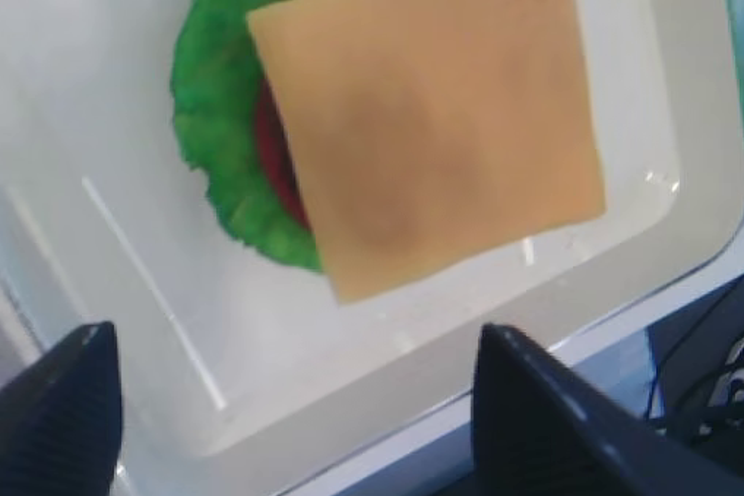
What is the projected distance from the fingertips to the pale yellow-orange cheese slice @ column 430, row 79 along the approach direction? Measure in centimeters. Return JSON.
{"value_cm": 7.8}
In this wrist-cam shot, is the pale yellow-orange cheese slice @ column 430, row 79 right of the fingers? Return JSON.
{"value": true}
